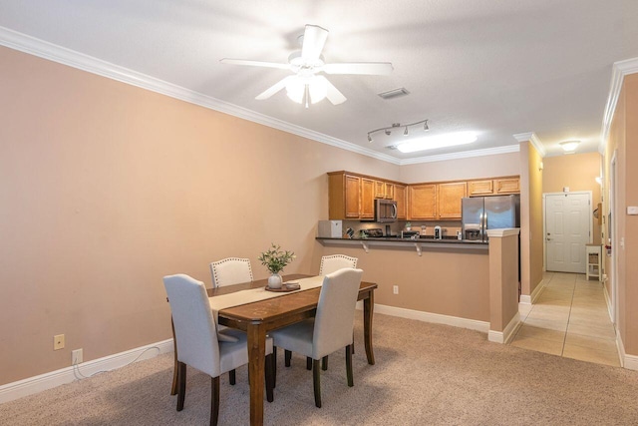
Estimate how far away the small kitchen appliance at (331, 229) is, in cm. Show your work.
Endpoints: (317, 229), (342, 229)
Real size: about 38.1 cm
Apparent size = 342 - 317 = 25 px
Focal length: about 350 px
Depth = focal length * real size / apparent size = 350 * 38.1 / 25 = 533.4 cm
